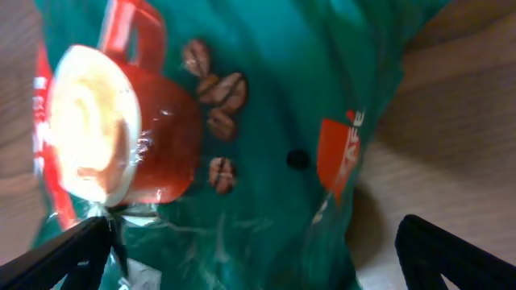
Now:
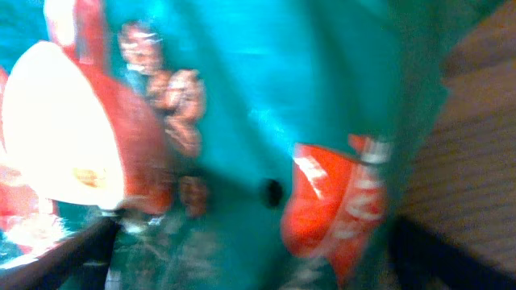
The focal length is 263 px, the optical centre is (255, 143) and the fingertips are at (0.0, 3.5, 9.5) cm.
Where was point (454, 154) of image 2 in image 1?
[407, 113]
